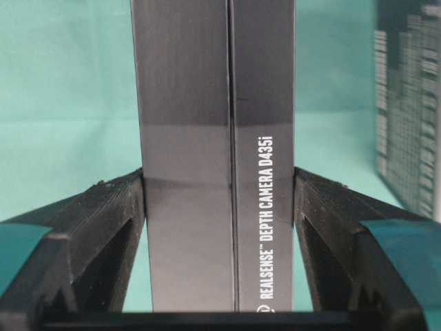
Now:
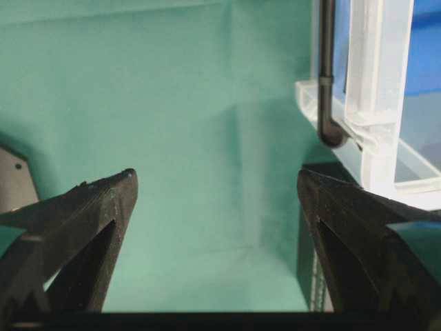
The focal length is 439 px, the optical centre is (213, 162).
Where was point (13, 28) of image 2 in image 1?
out of view
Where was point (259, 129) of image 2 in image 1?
out of view
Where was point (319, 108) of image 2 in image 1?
out of view
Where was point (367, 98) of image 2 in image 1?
out of view
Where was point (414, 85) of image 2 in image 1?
out of view
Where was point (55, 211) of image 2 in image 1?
on the gripper
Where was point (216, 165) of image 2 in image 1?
out of view
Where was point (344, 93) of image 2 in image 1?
out of view
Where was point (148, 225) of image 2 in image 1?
out of view
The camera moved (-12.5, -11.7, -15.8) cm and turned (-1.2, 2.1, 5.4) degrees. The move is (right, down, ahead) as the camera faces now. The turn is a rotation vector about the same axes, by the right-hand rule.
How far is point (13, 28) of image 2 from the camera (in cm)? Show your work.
Same point in image 1: out of view, so can't triangulate
Estimated depth ≈ 34.1 cm
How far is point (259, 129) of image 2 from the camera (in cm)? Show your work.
Same point in image 1: out of view, so can't triangulate
Estimated depth ≈ 40.3 cm
